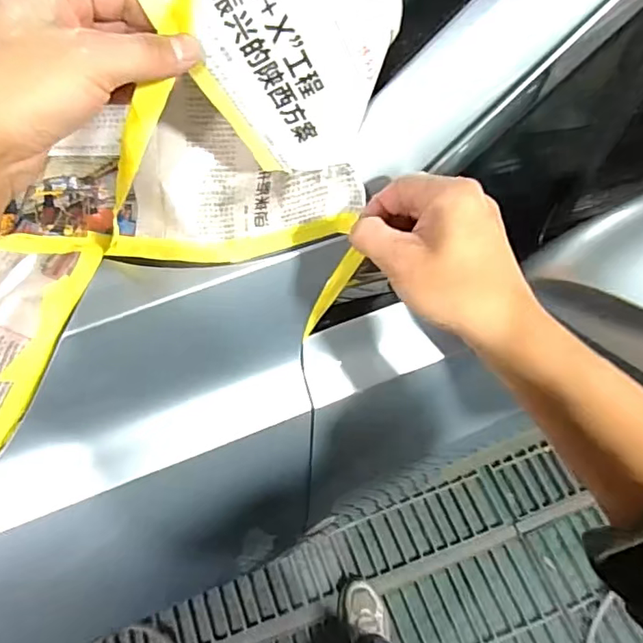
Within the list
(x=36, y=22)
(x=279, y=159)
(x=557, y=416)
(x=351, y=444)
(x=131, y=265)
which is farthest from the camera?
(x=351, y=444)

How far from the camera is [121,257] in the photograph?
13.95 inches

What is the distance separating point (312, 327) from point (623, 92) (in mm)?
276

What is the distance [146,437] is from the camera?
1.317 ft

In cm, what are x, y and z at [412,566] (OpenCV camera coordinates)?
(21.8, 61.1, 136.2)

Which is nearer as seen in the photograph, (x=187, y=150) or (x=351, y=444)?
(x=187, y=150)

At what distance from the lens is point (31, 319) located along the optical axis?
1.079ft

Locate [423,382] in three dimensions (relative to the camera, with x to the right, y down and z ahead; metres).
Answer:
(0.087, 0.053, 0.476)

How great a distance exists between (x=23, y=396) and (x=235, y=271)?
172mm

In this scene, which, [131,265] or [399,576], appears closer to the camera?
[131,265]

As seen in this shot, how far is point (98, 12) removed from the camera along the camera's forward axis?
22.8 centimetres

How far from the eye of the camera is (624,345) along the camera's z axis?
1.143 feet

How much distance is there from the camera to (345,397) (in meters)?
0.440

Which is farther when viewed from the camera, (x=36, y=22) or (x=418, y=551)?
(x=418, y=551)

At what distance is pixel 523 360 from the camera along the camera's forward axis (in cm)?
27.4

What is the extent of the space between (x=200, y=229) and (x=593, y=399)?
0.251m

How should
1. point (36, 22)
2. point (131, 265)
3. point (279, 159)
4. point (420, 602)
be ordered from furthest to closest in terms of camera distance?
point (420, 602)
point (131, 265)
point (279, 159)
point (36, 22)

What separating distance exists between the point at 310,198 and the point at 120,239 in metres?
0.134

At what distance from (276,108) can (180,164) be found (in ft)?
0.305

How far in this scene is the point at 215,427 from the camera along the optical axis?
0.425 m

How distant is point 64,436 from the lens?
374mm

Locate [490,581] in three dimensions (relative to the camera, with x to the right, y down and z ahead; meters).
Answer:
(0.412, 0.648, 1.387)

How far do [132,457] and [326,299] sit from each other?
0.197 m
